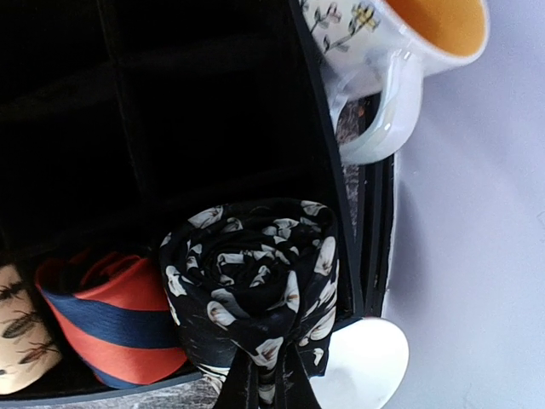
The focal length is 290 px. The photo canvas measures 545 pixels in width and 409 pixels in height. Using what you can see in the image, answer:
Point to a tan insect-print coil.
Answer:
(20,333)

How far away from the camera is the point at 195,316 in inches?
3.50

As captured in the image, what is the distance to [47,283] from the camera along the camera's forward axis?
0.11 metres

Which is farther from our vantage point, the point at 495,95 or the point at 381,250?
the point at 381,250

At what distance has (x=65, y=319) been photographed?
3.95 inches

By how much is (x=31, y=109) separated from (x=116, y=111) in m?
0.05

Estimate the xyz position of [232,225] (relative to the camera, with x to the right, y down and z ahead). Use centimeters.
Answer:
(-1.3, 0.8, 11.7)

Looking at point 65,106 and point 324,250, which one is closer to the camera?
point 324,250

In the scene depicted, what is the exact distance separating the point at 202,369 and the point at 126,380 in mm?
43

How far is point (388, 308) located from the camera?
0.988 feet

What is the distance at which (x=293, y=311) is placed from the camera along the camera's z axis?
8.1cm

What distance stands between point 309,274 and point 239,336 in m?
0.03

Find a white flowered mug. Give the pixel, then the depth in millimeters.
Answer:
(392, 52), 93 millimeters

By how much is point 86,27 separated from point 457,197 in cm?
29.6

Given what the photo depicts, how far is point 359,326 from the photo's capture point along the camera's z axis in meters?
0.17

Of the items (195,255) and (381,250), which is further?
(381,250)

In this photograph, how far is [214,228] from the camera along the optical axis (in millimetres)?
114

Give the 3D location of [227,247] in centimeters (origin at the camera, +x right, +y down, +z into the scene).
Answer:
(-1.4, 1.6, 10.8)

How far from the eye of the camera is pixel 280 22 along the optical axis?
0.12 metres
